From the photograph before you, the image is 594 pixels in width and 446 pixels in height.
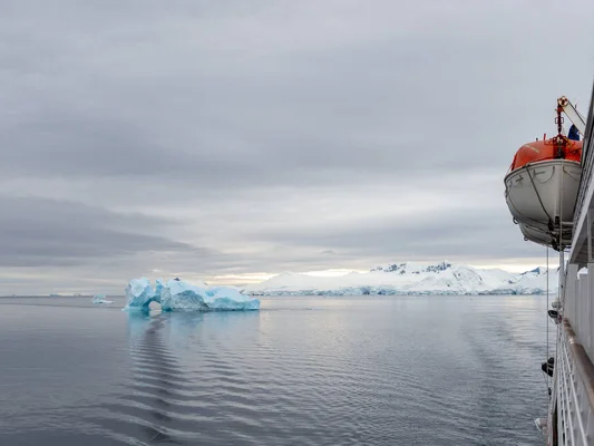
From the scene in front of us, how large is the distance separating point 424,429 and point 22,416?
403 inches

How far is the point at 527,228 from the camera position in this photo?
14455mm

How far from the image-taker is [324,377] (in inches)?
800

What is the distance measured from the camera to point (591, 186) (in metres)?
3.76

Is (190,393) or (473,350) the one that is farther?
(473,350)

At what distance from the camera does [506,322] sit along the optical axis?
170 ft

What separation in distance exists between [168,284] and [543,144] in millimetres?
58224

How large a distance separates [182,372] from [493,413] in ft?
37.6

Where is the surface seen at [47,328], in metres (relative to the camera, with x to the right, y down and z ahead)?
(-21.47, 9.06, 46.70)

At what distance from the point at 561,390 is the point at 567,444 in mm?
3884

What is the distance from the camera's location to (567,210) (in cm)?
1228

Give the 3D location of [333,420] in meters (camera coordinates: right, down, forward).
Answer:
(0.92, 4.99, 13.73)

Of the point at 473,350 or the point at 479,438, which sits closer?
the point at 479,438

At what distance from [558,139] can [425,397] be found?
8630 mm

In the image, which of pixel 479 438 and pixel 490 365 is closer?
pixel 479 438

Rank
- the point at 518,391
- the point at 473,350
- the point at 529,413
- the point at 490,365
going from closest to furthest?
1. the point at 529,413
2. the point at 518,391
3. the point at 490,365
4. the point at 473,350

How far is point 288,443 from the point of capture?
38.8 feet

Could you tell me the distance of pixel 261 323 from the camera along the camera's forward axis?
51263 mm

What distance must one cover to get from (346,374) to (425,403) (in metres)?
5.59

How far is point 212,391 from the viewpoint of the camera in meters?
17.2

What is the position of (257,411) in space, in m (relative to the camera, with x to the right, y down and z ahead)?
(-1.05, 5.05, 14.53)

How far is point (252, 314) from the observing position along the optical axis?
67.4 meters

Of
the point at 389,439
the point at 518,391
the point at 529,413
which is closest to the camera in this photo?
the point at 389,439
